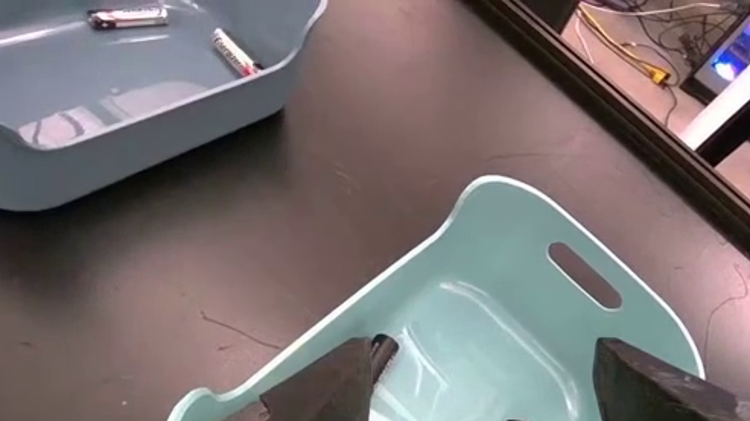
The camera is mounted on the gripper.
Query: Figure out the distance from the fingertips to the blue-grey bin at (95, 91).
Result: 32.1 centimetres
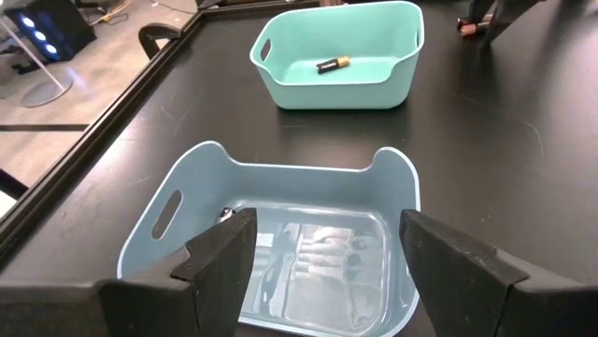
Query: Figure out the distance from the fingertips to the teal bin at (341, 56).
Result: 44.4 centimetres
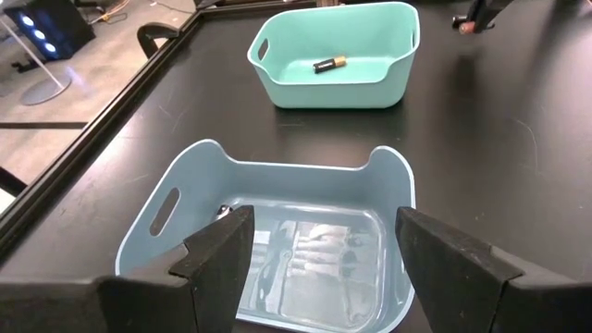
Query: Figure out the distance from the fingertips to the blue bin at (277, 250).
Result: 18.7 centimetres
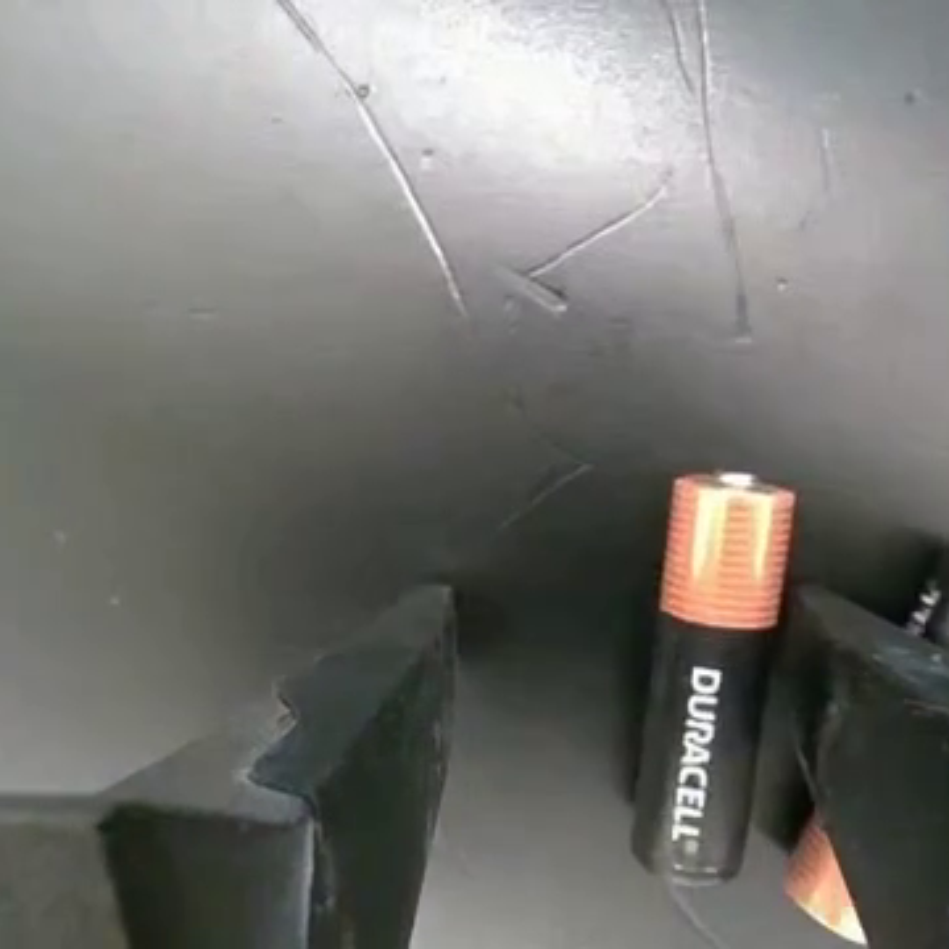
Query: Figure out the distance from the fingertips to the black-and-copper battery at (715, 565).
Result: 1.5 centimetres
